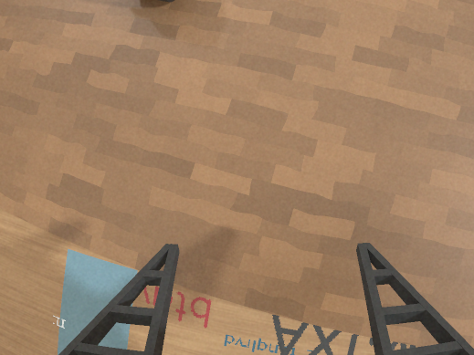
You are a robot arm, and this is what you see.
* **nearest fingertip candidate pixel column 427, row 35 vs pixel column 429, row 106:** pixel column 429, row 106
